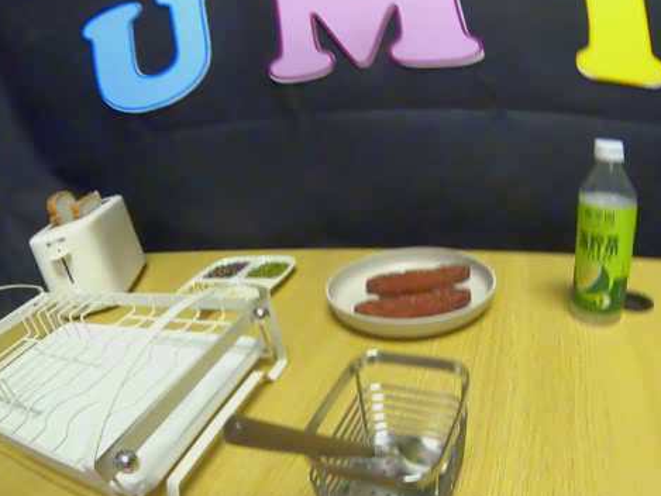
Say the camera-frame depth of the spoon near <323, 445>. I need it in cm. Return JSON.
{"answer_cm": 22.1}

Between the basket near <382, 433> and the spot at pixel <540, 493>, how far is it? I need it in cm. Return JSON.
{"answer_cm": 12.8}

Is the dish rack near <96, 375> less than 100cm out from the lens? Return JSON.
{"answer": true}

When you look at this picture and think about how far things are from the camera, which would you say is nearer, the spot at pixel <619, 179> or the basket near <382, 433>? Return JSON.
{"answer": "basket near <382, 433>"}

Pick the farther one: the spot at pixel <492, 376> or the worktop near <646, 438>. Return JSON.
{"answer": "spot at pixel <492, 376>"}

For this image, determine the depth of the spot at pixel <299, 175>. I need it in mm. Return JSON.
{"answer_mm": 785}

